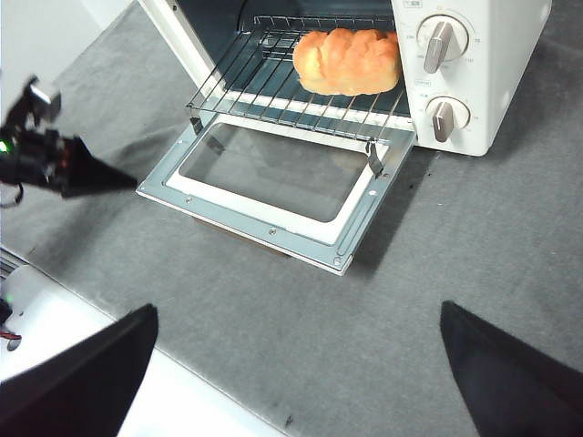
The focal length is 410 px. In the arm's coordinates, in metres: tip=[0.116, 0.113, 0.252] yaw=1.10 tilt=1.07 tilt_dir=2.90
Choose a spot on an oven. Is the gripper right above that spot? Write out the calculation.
Oven: pixel (510, 55)
Going straight down, the gripper lands: below the image
Offset right in the image ≈ 0.131 m
Offset up in the image ≈ 0.257 m
Image right, in the arm's axes = (cos(yaw), sin(yaw)) = (cos(1.10), sin(1.10)) = (0.454, 0.891)
Image up, in the arm's axes = (-sin(yaw), cos(yaw)) = (-0.891, 0.454)
Move = offset right · image right + offset up · image up = 0.131 · (0.454, 0.891) + 0.257 · (-0.891, 0.454) = (-0.170, 0.233) m
Goal = tip + move = (0.116, 0.113) + (-0.170, 0.233) = (-0.054, 0.346) m
Distance to move = √((-0.170)² + 0.233²) = 0.288 m
Lined up (within 0.02 m)? 0.288 ≥ 0.02, so no
